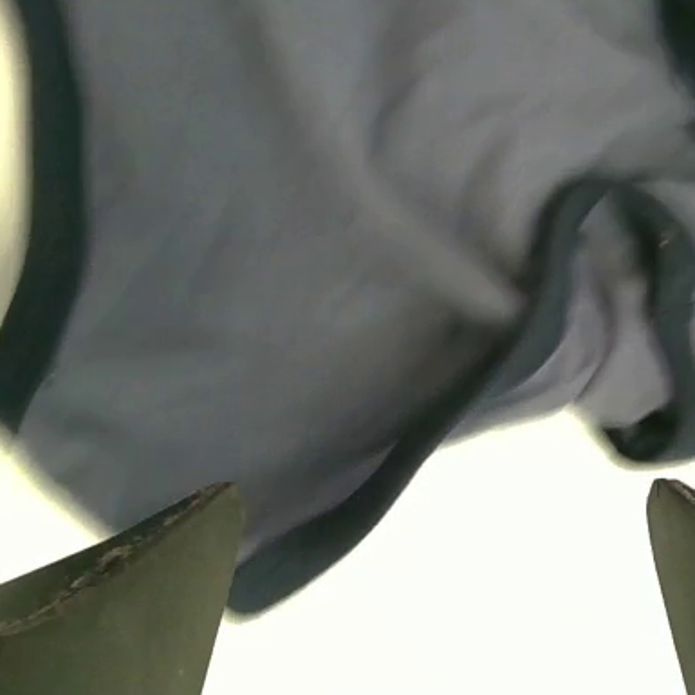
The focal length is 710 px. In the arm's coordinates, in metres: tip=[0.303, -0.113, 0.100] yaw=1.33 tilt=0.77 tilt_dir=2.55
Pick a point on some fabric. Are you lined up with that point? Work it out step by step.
Fabric: at (325, 161)
Spot straight below the gripper: (357, 421)
Gap right in the image: about -0.008 m
Gap up in the image: about 0.079 m
Image right, in the arm's axes = (cos(yaw), sin(yaw)) = (cos(1.33), sin(1.33)) = (0.238, 0.971)
Image up, in the arm's axes = (-sin(yaw), cos(yaw)) = (-0.971, 0.238)
Move = gap right * image right + gap up * image up = -0.008 * (0.238, 0.971) + 0.079 * (-0.971, 0.238) = (-0.079, 0.011) m
Target = tip + move = (0.303, -0.113) + (-0.079, 0.011) = (0.224, -0.102) m
Distance to move = sqrt((-0.079)^2 + 0.011^2) = 0.080 m
Lined up (within 0.02 m)? 0.080 >= 0.02, so no
